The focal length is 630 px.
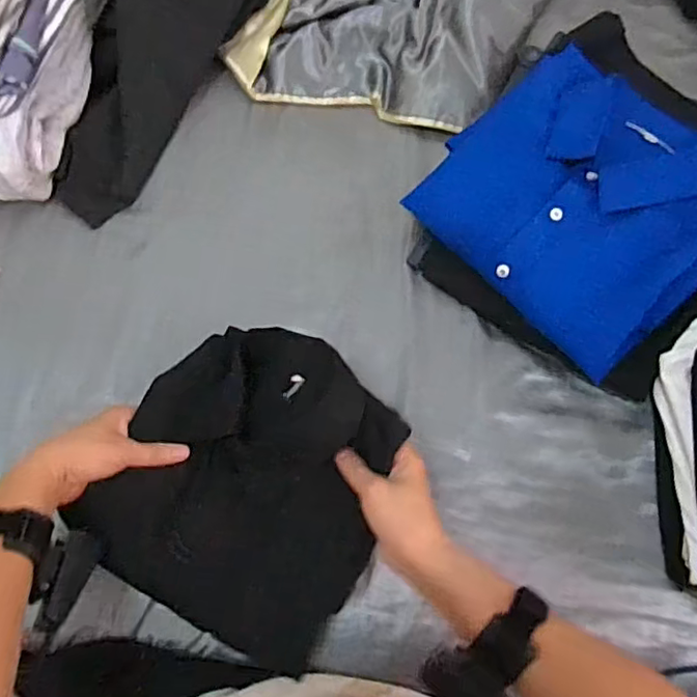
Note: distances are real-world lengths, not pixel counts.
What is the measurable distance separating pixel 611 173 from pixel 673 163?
0.064m

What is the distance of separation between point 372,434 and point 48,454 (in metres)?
0.259

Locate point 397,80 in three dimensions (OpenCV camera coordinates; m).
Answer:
(0.059, -0.320, 0.740)

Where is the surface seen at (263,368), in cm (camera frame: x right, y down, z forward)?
(-7.7, 1.8, 58.1)

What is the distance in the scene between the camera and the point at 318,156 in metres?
0.732

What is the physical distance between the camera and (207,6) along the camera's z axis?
0.725 metres

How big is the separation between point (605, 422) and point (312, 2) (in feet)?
1.922

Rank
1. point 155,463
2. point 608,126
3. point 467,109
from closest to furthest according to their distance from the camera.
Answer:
point 155,463, point 608,126, point 467,109

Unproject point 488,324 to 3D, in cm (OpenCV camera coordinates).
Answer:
(14.6, -2.6, 65.8)

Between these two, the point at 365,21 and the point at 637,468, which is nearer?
the point at 637,468

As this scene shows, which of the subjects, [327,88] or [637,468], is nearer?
[637,468]

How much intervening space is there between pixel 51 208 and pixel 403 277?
39.9cm

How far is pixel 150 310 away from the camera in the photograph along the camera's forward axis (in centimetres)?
67.1

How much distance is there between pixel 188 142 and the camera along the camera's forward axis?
0.734m

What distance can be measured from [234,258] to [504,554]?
408 mm

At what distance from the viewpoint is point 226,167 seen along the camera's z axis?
0.730 metres

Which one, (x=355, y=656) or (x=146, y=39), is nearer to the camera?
(x=355, y=656)

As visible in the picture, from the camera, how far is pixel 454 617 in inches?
18.36

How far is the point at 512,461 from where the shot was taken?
1.980ft

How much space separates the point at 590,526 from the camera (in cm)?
58.8

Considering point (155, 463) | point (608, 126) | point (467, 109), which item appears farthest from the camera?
point (467, 109)

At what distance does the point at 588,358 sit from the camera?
0.596 m

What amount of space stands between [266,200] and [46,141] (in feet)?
0.793
